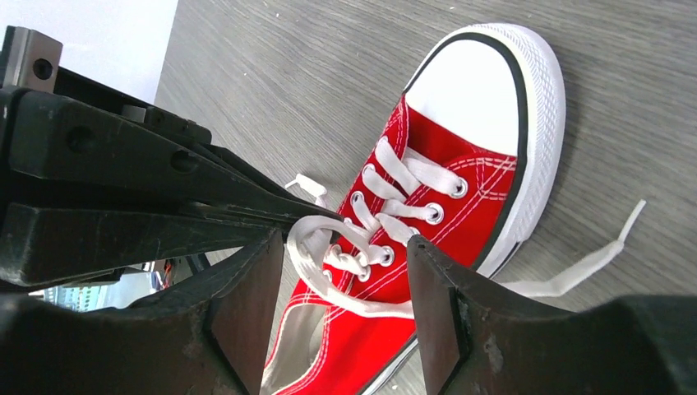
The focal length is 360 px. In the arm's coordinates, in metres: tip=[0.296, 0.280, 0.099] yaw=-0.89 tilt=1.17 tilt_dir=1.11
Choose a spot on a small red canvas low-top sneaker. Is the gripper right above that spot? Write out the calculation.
Small red canvas low-top sneaker: at (454, 183)
Spot straight below the gripper: (392, 239)
Gap right in the picture ≈ 0.030 m
Gap up in the picture ≈ 0.024 m
Picture right, in the arm's axes = (cos(yaw), sin(yaw)) = (cos(-0.89), sin(-0.89)) = (0.629, -0.777)
Picture up, in the arm's axes = (-sin(yaw), cos(yaw)) = (0.777, 0.629)
Move = gap right × picture right + gap up × picture up = 0.030 × (0.629, -0.777) + 0.024 × (0.777, 0.629) = (0.038, -0.008) m
Target = tip + move = (0.296, 0.280) + (0.038, -0.008) = (0.334, 0.272) m
Length of the move = √(0.038² + (-0.008)²) = 0.039 m
Lined up (within 0.02 m)? 0.039 ≥ 0.02, so no
